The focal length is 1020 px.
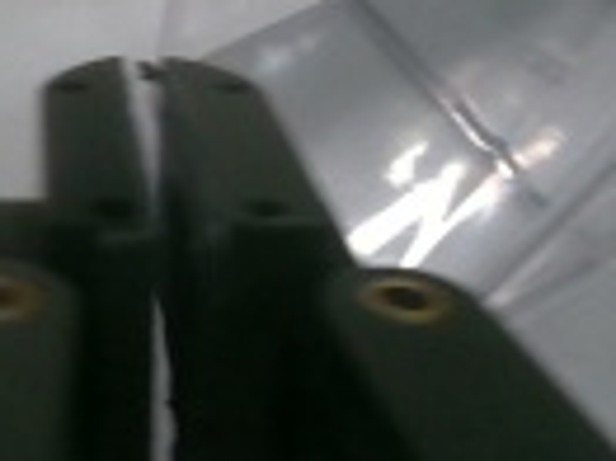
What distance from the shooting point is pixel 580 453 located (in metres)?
0.070

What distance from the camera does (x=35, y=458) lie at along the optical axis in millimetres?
63

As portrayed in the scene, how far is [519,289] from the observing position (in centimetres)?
15.7

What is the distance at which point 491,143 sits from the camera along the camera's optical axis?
0.169 meters

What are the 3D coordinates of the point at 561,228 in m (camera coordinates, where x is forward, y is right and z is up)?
(0.165, 0.036, 0.000)

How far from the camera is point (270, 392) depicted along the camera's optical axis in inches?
3.46

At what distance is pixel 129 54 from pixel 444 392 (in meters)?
0.102

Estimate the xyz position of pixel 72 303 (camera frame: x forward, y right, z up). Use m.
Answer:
(0.079, -0.019, -0.006)

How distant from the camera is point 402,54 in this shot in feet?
0.571

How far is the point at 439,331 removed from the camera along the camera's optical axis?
80 mm

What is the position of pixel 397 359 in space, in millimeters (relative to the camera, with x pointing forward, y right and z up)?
(76, 6, -9)

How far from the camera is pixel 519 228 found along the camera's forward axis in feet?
0.534

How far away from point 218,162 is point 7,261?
0.022 meters

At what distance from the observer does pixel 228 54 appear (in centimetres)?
16.5
